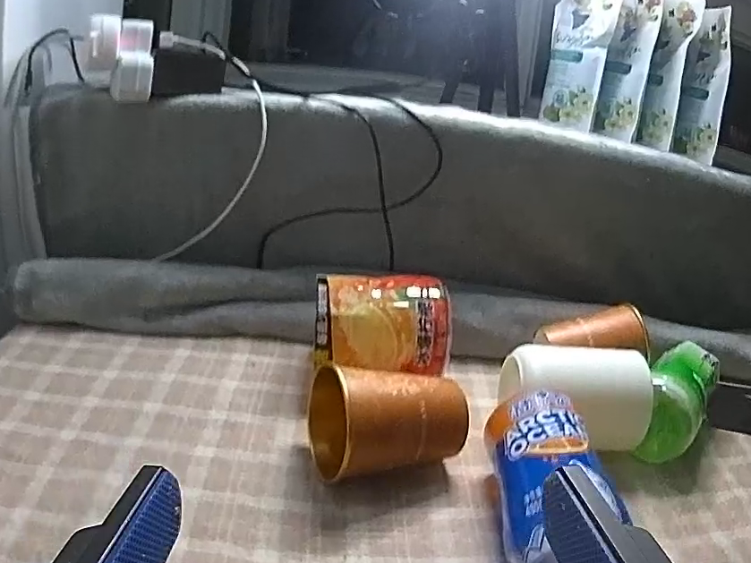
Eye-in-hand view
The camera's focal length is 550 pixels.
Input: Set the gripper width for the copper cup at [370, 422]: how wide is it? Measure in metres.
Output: About 0.056 metres
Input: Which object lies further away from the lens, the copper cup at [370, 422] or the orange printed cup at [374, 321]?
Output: The orange printed cup
